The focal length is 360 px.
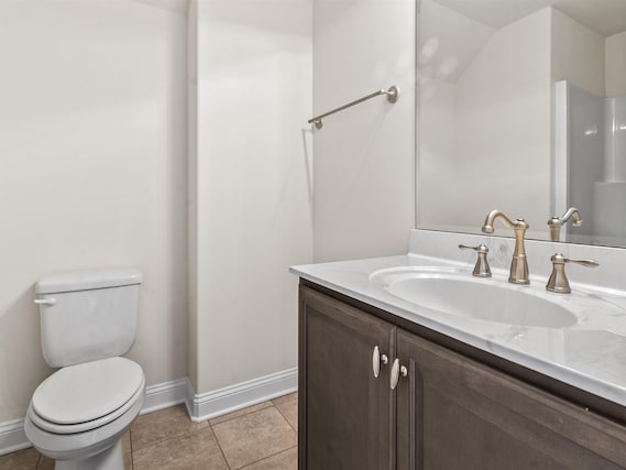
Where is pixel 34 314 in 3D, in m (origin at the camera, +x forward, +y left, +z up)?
(1.70, 1.28, -0.37)

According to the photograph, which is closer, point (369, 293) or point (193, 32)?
point (369, 293)

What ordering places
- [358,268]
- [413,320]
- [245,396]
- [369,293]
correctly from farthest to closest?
[245,396]
[358,268]
[369,293]
[413,320]

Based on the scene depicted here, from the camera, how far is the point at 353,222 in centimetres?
178

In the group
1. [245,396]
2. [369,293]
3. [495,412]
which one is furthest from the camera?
[245,396]

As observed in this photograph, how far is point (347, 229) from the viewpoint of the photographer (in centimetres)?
183

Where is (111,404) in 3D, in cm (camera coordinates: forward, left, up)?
(125, 69, -58)

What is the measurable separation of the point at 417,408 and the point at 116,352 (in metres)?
1.50

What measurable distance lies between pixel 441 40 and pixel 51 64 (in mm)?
1738

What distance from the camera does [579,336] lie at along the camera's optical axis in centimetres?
57

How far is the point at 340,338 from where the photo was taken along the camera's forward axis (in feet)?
3.16

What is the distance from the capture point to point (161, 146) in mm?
1921

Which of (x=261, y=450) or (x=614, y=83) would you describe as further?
(x=261, y=450)

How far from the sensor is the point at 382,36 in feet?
5.15

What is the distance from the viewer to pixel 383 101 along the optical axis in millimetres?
1567

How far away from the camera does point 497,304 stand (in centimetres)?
96

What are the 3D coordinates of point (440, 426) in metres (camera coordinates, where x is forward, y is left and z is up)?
(0.66, -0.24, -0.36)

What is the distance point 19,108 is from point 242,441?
1.81 meters

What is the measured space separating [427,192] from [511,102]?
1.40 feet

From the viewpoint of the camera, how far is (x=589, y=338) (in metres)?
0.56

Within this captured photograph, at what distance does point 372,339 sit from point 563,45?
101 centimetres

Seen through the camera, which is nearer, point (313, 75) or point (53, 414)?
point (53, 414)

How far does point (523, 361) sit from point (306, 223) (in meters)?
1.66
